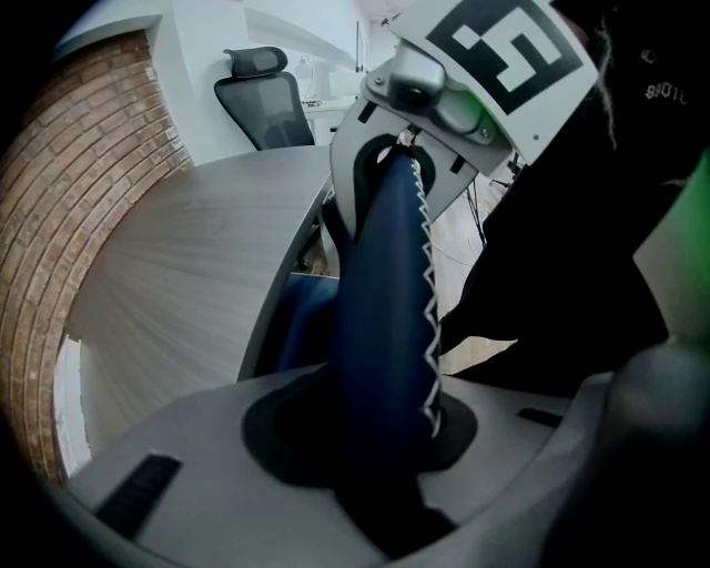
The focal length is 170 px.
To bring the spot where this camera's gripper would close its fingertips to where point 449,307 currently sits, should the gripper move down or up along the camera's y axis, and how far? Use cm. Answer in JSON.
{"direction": "down", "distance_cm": 9.6}

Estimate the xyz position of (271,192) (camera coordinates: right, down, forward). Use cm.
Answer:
(-12.2, -13.2, 21.0)

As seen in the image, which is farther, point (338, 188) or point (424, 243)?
point (338, 188)

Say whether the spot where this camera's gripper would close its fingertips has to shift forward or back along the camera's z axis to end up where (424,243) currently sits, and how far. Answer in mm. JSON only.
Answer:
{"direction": "back", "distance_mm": 21}

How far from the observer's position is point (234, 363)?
0.103 meters

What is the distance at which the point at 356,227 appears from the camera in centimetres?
13.9

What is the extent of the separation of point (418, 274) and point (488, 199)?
7.489ft

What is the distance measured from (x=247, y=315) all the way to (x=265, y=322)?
0.016 metres

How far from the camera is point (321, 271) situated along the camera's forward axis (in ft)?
3.331

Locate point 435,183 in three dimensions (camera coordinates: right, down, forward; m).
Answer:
(0.057, -0.071, 0.101)

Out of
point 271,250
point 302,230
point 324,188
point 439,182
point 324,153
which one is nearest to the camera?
point 439,182

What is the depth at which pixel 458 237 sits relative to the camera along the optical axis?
1.179 metres

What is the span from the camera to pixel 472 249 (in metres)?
1.129

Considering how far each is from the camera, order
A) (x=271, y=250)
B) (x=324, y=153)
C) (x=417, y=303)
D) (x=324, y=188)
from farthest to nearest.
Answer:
(x=324, y=153) → (x=324, y=188) → (x=271, y=250) → (x=417, y=303)

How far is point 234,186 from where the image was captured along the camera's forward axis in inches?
9.03

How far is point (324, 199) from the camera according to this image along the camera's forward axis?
22.4cm

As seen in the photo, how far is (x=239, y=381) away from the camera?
10.0 centimetres

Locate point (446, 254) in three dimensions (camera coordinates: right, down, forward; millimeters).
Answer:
(657, -206, 1103)

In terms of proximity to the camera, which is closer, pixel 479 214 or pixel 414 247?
pixel 414 247

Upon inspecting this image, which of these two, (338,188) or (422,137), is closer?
(422,137)

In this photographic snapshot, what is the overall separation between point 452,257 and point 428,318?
4.050ft

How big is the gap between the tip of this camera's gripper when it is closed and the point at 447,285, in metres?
1.063

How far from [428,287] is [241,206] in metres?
0.254

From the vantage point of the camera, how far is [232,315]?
0.121m

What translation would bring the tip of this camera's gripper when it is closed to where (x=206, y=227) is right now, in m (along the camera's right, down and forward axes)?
(-0.211, -0.129, 0.068)

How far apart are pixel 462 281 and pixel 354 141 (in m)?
1.164

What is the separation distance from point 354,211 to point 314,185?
0.430 ft
